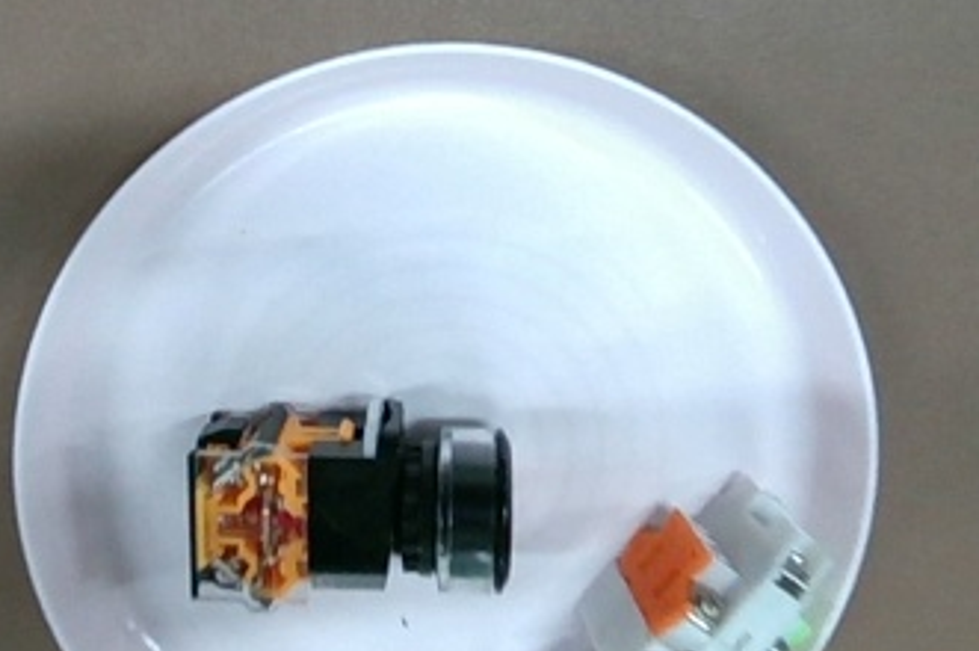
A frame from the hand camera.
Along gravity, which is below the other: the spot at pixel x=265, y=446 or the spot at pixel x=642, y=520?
The spot at pixel x=642, y=520.
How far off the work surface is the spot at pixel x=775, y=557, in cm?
3.4 centimeters.
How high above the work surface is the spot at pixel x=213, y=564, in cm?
2.9 centimeters.
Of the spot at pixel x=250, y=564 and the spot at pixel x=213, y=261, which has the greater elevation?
The spot at pixel x=250, y=564.
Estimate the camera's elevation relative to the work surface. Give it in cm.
25.0 centimeters.
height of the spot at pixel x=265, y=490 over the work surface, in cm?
2.7 centimeters.
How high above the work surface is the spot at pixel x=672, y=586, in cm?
2.7 centimeters.
